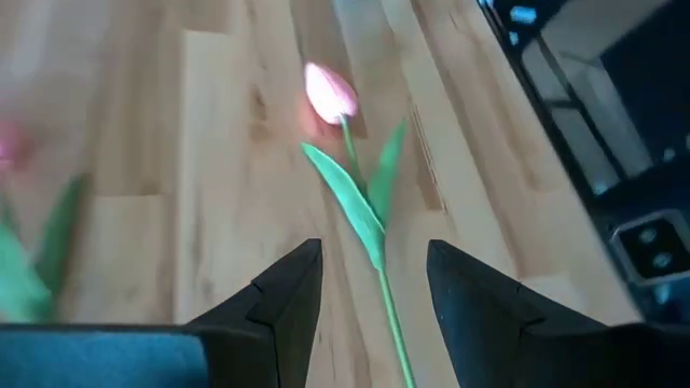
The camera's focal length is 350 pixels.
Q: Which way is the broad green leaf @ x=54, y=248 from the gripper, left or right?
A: left
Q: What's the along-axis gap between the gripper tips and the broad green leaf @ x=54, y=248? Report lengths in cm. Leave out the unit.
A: 6.0
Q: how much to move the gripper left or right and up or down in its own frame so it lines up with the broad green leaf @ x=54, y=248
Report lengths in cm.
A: 16.0 to the left; 3.0 down
